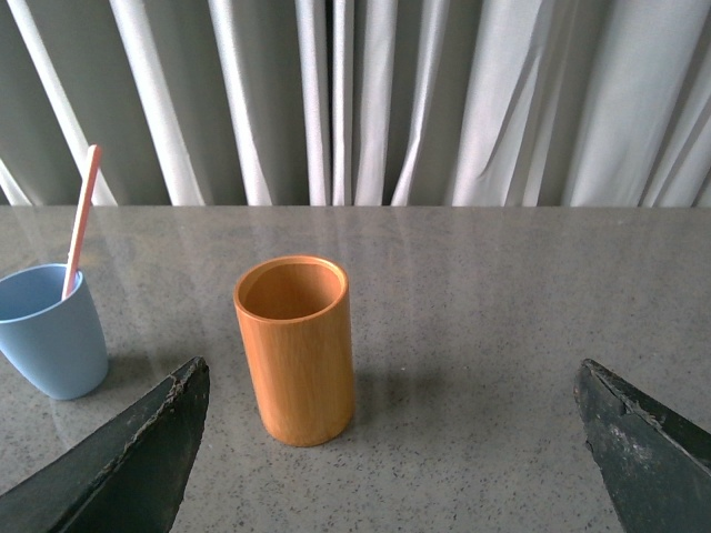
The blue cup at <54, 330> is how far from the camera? 34.3 cm
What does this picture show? A robot gripper's two dark fingers reach over a speckled grey surface holding an orange cylindrical container and a light blue cup with a pink stick in it, with pale curtains behind.
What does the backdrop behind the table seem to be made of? Draped fabric
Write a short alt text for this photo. Two open containers on a grey tabletop in front of a curtain, seen between dark gripper fingers.
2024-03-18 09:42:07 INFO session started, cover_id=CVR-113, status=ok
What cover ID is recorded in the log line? CVR-113
